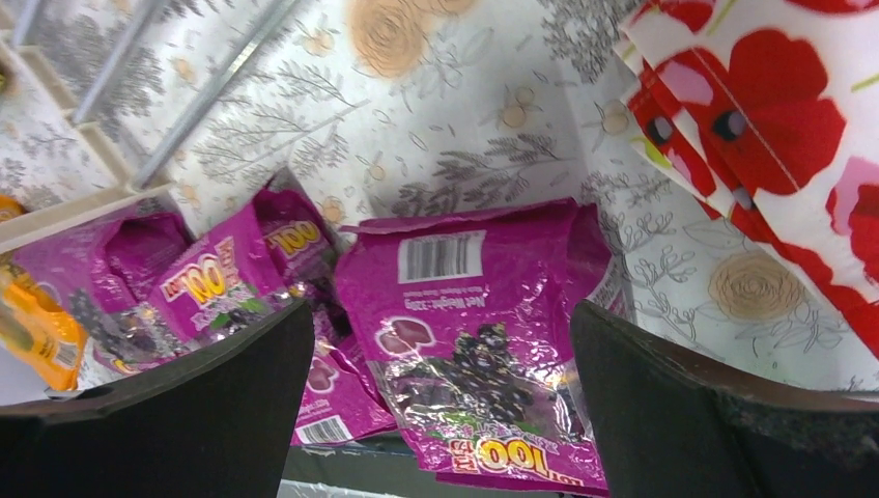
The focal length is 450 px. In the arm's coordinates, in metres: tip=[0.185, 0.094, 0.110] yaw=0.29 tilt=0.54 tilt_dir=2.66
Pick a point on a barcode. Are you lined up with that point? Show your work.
Barcode: pixel (441, 256)
Going straight down, the gripper lands at: (490, 241)
Gap right in the picture: about -0.023 m
Gap up in the picture: about -0.012 m
Picture right, in the arm's axes = (cos(yaw), sin(yaw)) = (cos(0.29), sin(0.29)) = (0.958, 0.286)
Picture up, in the arm's axes = (-sin(yaw), cos(yaw)) = (-0.286, 0.958)
Move = gap right * picture right + gap up * picture up = -0.023 * (0.958, 0.286) + (-0.012) * (-0.286, 0.958) = (-0.019, -0.018) m
Goal = tip + move = (0.185, 0.094) + (-0.019, -0.018) = (0.166, 0.076) m
Length of the move = sqrt((-0.019)^2 + (-0.018)^2) = 0.026 m
Lined up (within 0.02 m)? 0.026 >= 0.02, so no
